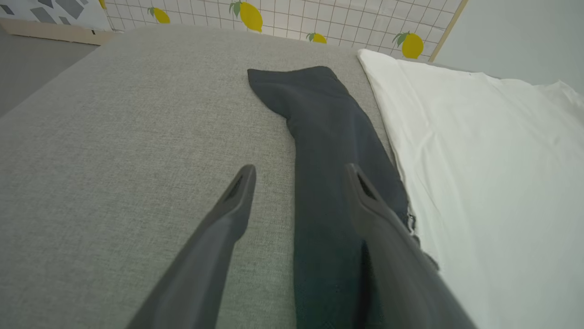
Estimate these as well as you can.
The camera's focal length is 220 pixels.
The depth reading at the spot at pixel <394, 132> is 0.214 m.
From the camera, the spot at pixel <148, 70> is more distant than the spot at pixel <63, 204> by 0.109 m.
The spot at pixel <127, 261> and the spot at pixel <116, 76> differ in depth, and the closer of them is the spot at pixel <127, 261>.
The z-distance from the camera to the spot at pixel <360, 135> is 0.201 m.
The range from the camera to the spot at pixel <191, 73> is 0.257 m.
